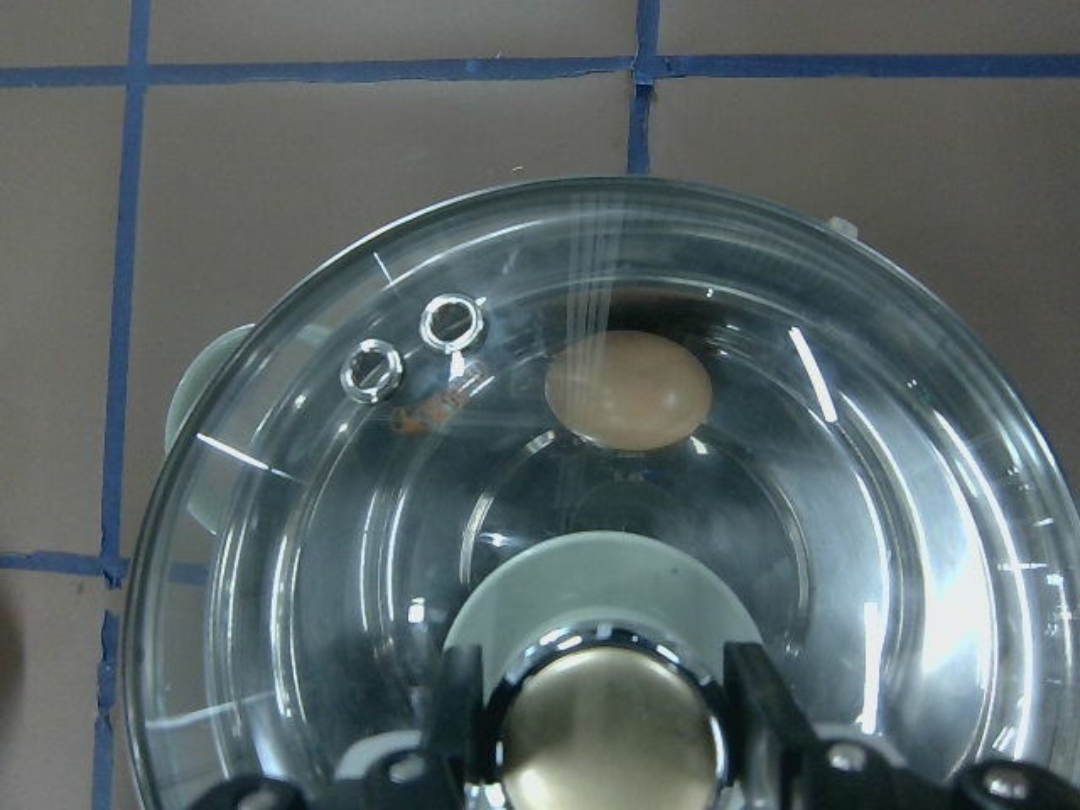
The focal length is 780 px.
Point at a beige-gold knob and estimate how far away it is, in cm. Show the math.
Position in the image: (606, 734)
Endpoints: (503, 727), (716, 727)
Span in the image = 716 - 503 = 213 px
Actual span: about 3.7 cm
Distance from the camera = focal length * actual span / span in the image = 780 * 3.7 / 213 = 13.5 cm
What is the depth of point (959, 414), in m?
0.206
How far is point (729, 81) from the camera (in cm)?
33.9
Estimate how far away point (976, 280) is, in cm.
32.4
